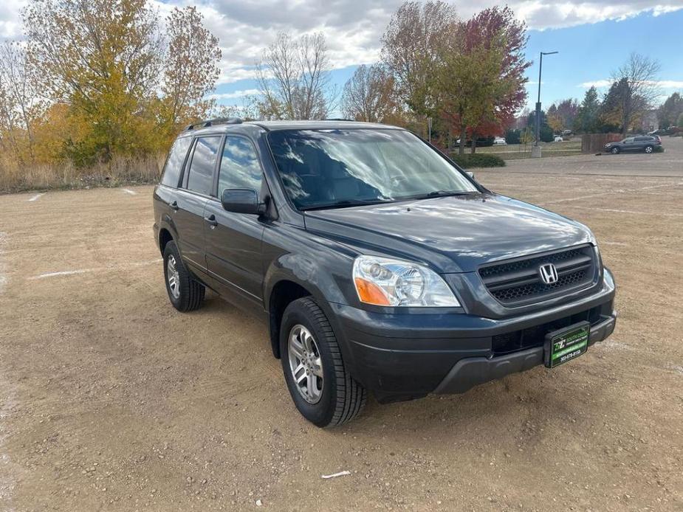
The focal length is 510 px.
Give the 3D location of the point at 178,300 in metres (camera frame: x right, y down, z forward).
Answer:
(-1.70, 0.47, 5.29)

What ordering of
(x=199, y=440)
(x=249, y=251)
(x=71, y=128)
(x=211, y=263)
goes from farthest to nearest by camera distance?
(x=71, y=128) > (x=211, y=263) > (x=249, y=251) > (x=199, y=440)

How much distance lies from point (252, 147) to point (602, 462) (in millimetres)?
3042

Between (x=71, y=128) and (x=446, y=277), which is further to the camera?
(x=71, y=128)

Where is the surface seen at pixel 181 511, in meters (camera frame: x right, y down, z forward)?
(-0.77, 1.24, 2.45)

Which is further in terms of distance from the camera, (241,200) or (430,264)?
(241,200)

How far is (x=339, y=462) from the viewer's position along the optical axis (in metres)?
2.79

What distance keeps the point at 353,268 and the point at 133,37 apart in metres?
26.2

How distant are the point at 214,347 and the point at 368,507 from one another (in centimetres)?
238

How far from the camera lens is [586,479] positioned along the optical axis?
8.39ft

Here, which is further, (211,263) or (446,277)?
(211,263)

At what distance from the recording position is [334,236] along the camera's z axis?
2943 millimetres

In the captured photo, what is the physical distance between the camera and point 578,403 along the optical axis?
129 inches

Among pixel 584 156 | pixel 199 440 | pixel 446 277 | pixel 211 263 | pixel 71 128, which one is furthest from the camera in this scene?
pixel 584 156

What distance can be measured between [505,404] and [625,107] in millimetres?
59492

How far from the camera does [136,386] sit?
3.74 meters

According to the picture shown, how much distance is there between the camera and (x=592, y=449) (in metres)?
2.80

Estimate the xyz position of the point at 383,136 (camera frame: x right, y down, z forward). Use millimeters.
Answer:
(356, -1015, 4285)

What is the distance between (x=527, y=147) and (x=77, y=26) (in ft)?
158

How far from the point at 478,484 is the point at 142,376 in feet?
8.54

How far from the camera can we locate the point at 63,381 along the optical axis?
386 centimetres

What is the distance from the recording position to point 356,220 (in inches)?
120

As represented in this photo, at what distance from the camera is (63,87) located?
23266 millimetres
